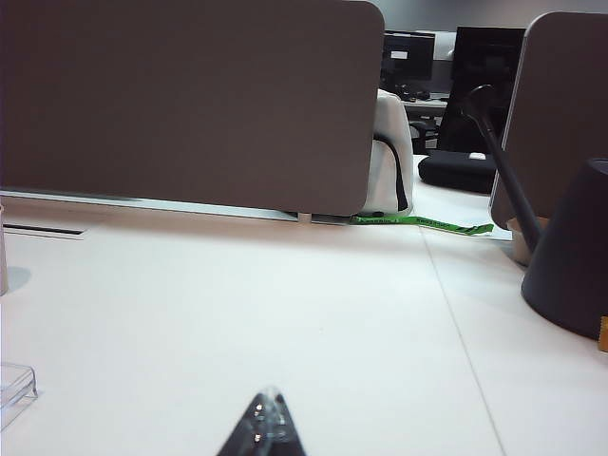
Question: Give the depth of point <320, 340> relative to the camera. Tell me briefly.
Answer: 42.7cm, roughly.

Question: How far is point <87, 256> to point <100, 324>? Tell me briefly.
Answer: About 17.8cm.

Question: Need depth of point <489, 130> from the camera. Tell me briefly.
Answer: About 63.7cm from the camera.

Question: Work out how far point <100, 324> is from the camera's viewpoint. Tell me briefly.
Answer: That's 43.2cm.

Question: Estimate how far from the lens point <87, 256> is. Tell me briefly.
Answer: Maybe 57.7cm.

